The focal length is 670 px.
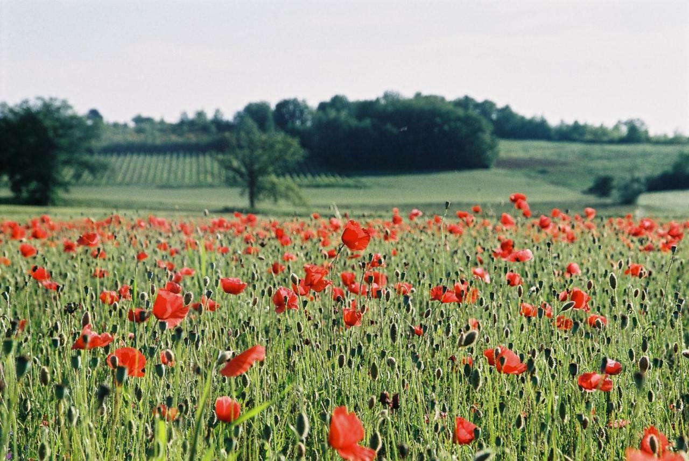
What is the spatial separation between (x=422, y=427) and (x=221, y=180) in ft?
143

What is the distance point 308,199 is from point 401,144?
97.7 ft

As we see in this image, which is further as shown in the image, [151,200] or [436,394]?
[151,200]

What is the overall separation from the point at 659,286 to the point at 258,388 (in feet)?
11.5

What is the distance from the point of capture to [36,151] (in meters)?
42.8

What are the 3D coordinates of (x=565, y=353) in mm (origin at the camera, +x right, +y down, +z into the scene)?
(911, 508, 2762)

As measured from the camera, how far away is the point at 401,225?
743 centimetres

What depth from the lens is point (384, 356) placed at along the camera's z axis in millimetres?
2586

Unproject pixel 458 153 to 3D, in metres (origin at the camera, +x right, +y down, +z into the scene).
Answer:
(11.34, -7.63, 66.44)

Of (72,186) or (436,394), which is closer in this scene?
(436,394)

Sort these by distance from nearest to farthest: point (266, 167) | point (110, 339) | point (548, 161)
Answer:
point (110, 339) → point (266, 167) → point (548, 161)

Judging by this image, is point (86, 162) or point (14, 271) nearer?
point (14, 271)

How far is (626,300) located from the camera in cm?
381

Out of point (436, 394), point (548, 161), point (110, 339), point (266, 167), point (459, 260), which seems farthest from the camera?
point (548, 161)

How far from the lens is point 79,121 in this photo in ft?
151

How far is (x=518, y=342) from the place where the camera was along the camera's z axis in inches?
120

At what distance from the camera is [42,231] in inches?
192

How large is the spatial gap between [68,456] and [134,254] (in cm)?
350

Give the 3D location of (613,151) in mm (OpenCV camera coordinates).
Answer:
(28096, -8196, 69875)

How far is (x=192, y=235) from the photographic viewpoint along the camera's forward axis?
19.4ft

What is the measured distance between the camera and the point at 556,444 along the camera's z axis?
214cm

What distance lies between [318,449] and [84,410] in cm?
85

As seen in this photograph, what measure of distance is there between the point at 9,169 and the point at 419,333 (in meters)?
46.0
